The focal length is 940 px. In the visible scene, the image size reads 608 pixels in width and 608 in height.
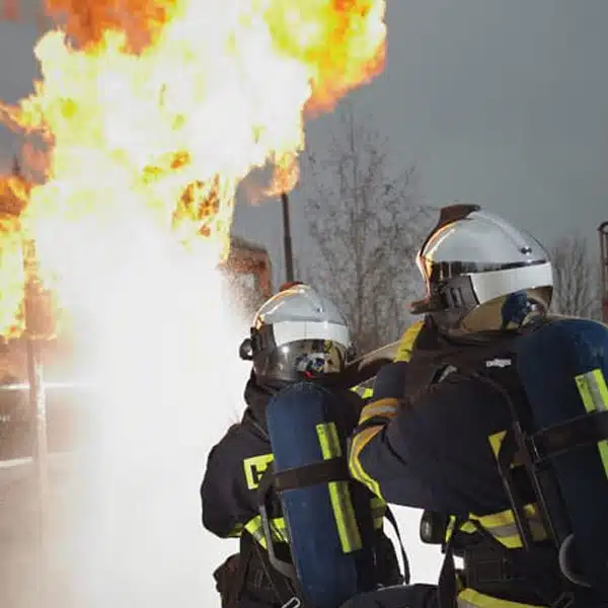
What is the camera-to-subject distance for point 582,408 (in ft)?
7.50

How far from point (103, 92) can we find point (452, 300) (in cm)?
734

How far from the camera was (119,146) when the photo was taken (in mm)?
9281

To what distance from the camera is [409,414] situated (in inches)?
99.8

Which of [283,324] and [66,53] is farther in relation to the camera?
[66,53]

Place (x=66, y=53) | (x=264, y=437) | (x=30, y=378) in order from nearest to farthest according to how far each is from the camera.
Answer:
(x=264, y=437)
(x=30, y=378)
(x=66, y=53)

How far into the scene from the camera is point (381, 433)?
8.63ft

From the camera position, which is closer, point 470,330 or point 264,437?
point 470,330

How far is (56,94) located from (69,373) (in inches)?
114

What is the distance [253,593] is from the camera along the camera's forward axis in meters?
3.71

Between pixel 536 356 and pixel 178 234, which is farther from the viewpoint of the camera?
pixel 178 234

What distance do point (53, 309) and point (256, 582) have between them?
16.8 ft

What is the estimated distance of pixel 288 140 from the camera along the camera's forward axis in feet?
31.9

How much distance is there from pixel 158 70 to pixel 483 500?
7.70 m

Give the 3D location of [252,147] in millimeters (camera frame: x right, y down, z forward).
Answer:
(-521, -1595, 9586)

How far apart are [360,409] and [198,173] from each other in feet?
20.8

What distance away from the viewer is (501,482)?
2422mm

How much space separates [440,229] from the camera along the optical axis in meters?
3.04

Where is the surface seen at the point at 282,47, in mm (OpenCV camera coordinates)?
(-211, -2493, 9133)

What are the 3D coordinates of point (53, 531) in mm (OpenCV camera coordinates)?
(-2243, 2034, 8414)

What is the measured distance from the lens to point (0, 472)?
9.90 meters

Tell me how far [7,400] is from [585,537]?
977cm

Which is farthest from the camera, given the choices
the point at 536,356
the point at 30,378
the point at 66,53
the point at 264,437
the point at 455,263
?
the point at 66,53
